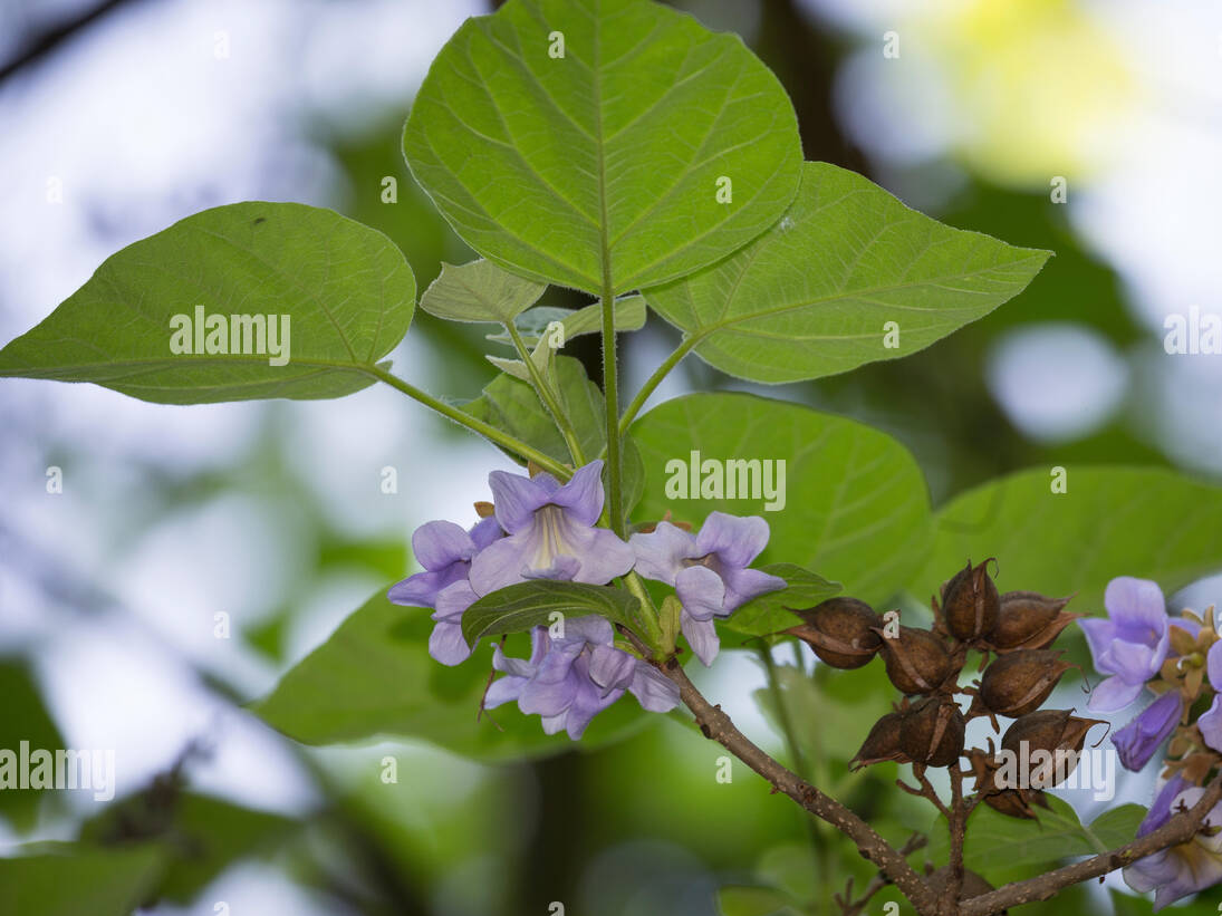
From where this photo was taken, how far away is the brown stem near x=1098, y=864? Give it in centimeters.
Close to 58.8 cm.
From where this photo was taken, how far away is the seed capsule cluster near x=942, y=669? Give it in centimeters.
Close to 60.5 cm.
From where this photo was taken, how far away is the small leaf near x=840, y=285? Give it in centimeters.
Close to 66.8 cm.
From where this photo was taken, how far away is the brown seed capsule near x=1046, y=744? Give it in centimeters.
Close to 60.4 cm.
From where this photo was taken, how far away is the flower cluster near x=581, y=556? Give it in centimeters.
Close to 58.9 cm.
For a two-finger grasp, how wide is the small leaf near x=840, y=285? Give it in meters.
I'd estimate 0.073 m.
